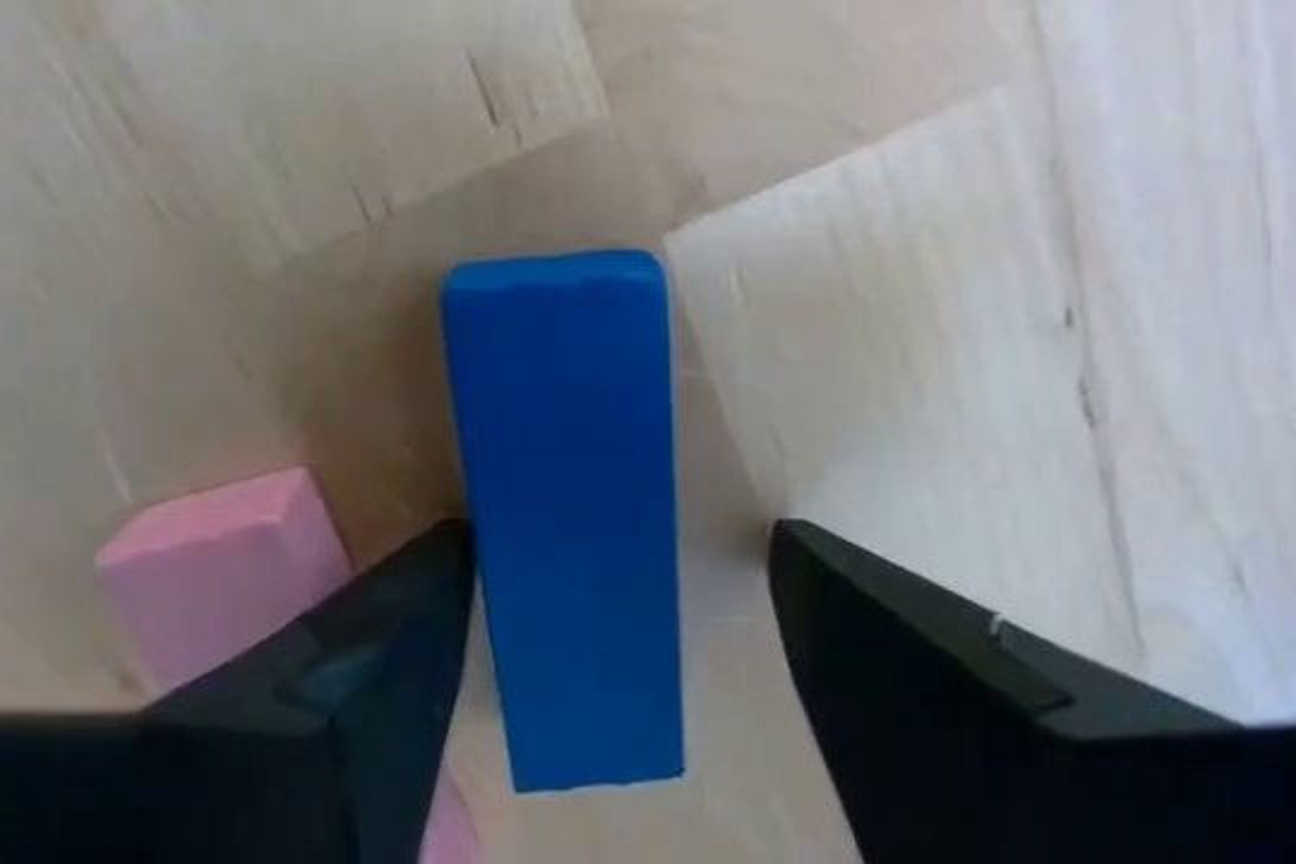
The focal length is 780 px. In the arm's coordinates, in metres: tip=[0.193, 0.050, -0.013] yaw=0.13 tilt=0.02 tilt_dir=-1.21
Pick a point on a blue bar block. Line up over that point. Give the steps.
Blue bar block: pixel (560, 502)
Going straight down, the gripper lands at: (626, 560)
Error right in the image ≈ -0.010 m
Error up in the image ≈ 0.018 m
Image right, in the arm's axes = (cos(yaw), sin(yaw)) = (cos(0.13), sin(0.13)) = (0.992, 0.130)
Image up, in the arm's axes = (-sin(yaw), cos(yaw)) = (-0.130, 0.992)
Move = error right · image right + error up · image up = -0.010 · (0.992, 0.130) + 0.018 · (-0.130, 0.992) = (-0.012, 0.017) m
Goal = tip + move = (0.193, 0.050) + (-0.012, 0.017) = (0.181, 0.067) m
Distance to move = √((-0.012)² + 0.017²) = 0.021 m
Lined up to begin with (within 0.02 m)? 0.021 ≥ 0.02, so no
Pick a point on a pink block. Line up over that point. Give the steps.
Pink block: pixel (219, 577)
Going straight down, the gripper lands at: (626, 560)
Error right in the image ≈ -0.049 m
Error up in the image ≈ 0.007 m (measured parallel to the ground, though from here the point appears below the landing spot)
Image right, in the arm's axes = (cos(yaw), sin(yaw)) = (cos(0.13), sin(0.13)) = (0.992, 0.130)
Image up, in the arm's axes = (-sin(yaw), cos(yaw)) = (-0.130, 0.992)
Move = error right · image right + error up · image up = -0.049 · (0.992, 0.130) + 0.007 · (-0.130, 0.992) = (-0.050, 0.001) m
Goal = tip + move = (0.193, 0.050) + (-0.050, 0.001) = (0.143, 0.051) m
Distance to move = √((-0.050)² + 0.001²) = 0.050 m
Lined up to begin with (within 0.02 m)? 0.050 ≥ 0.02, so no
